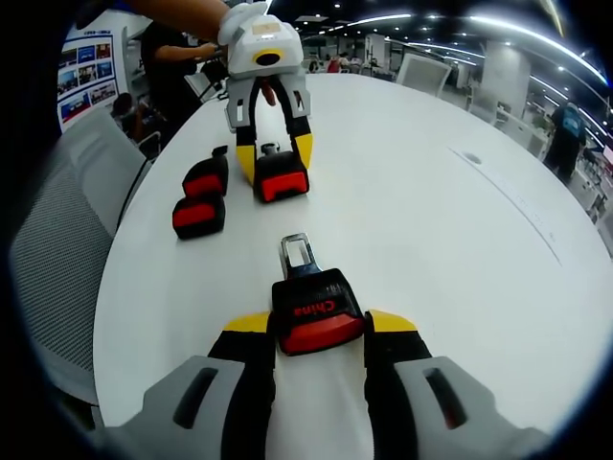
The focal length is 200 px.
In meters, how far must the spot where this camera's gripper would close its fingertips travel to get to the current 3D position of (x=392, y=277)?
0.065

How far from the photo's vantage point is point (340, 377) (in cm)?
9.7

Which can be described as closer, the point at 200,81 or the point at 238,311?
the point at 238,311

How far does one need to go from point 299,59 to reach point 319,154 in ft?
0.460

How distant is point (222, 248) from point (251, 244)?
28 millimetres

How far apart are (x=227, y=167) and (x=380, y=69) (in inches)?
223.63

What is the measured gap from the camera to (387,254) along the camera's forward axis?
15.9cm

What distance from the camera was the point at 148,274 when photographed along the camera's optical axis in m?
0.147

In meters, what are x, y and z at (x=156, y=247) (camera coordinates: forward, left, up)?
(0.170, 0.166, -0.022)

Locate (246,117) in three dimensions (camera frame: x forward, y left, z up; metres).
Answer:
(0.195, 0.073, 0.123)

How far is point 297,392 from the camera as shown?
91 millimetres

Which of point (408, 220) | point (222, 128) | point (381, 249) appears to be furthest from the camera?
point (222, 128)

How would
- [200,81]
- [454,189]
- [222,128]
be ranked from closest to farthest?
[454,189] → [222,128] → [200,81]

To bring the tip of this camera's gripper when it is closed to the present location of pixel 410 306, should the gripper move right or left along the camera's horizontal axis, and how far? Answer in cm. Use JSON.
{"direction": "right", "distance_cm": 6.8}

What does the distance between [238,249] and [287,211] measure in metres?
0.062

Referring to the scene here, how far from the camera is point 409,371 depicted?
51mm

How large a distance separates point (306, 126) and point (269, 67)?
0.085m

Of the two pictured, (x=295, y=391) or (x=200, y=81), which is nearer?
(x=295, y=391)

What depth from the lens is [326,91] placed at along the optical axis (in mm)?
657

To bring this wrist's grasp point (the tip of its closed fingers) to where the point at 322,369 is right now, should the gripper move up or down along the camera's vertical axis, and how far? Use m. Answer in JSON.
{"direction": "down", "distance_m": 0.025}

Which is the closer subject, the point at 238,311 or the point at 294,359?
the point at 294,359

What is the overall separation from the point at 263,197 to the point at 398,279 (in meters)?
0.145

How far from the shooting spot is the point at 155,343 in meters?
0.103

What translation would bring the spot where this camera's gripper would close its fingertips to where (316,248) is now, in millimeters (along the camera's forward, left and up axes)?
(41, 0, 44)

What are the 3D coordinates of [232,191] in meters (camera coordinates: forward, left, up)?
(0.227, 0.095, 0.043)

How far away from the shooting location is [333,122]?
38.7 centimetres

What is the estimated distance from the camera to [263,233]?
0.179 meters
